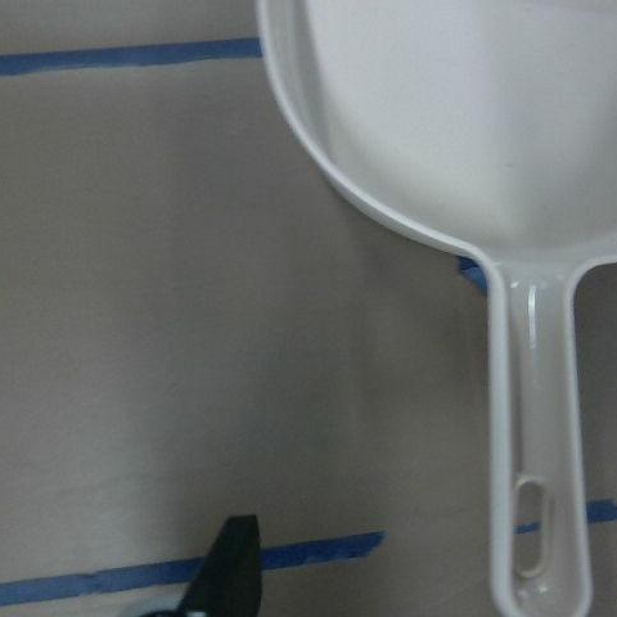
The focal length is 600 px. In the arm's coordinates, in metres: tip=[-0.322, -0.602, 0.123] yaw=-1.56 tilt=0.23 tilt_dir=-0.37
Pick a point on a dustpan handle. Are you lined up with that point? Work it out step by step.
Dustpan handle: at (534, 384)
Spot straight below the gripper: (400, 459)
Error right in the image ~ 0.042 m
Error up in the image ~ 0.036 m
Image right, in the arm's axes = (cos(yaw), sin(yaw)) = (cos(-1.56), sin(-1.56)) = (0.011, -1.000)
Image up, in the arm's axes = (-sin(yaw), cos(yaw)) = (1.000, 0.011)
Move = error right * image right + error up * image up = 0.042 * (0.011, -1.000) + 0.036 * (1.000, 0.011) = (0.036, -0.042) m
Goal = tip + move = (-0.322, -0.602) + (0.036, -0.042) = (-0.286, -0.644) m
Distance to move = sqrt(0.036**2 + (-0.042)**2) = 0.055 m
Lined up (within 0.02 m)? 0.055 >= 0.02, so no
